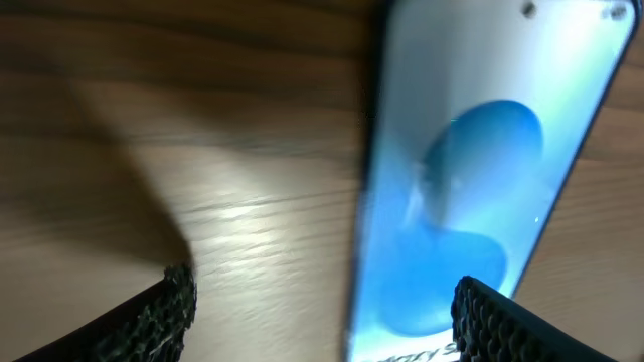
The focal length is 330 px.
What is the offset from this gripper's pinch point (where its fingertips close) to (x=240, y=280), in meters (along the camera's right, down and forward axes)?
(-0.027, 0.000, 0.015)

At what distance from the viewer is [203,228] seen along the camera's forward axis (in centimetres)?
9.7

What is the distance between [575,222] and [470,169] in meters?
0.082

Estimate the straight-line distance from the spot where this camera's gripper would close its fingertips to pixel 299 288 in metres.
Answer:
0.026

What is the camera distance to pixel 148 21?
6.9 centimetres

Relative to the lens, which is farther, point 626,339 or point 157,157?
point 626,339

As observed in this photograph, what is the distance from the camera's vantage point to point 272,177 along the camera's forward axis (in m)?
0.095

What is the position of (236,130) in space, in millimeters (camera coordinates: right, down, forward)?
(-23, -13, 86)

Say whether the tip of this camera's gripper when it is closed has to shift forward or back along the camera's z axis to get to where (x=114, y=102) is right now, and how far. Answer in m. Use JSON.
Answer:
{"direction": "back", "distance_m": 0.021}

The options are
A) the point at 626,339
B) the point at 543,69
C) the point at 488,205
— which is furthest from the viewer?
the point at 626,339

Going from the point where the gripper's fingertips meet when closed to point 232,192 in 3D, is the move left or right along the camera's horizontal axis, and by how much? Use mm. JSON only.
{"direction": "left", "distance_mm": 25}

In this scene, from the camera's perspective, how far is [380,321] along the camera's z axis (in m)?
0.134

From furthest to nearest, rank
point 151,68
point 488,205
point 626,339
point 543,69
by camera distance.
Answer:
point 626,339 → point 488,205 → point 543,69 → point 151,68

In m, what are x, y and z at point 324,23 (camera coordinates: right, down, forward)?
(0.000, -0.038, 0.078)

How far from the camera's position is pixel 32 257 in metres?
0.088

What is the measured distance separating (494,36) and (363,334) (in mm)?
118

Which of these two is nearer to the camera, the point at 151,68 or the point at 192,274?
the point at 151,68

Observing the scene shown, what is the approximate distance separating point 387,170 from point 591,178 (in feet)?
0.326

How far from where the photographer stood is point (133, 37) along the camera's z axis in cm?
6.9

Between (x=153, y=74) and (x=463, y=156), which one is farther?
(x=463, y=156)

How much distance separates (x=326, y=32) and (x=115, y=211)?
72 mm

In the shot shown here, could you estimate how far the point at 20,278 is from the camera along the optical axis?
9.0 cm

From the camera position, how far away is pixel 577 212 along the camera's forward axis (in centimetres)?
14.4

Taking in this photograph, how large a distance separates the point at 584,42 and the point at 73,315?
17.2 centimetres

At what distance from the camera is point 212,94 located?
0.079 metres

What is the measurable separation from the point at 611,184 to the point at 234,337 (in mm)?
170

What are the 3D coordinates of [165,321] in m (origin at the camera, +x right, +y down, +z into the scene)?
(-0.042, 0.037, 0.085)
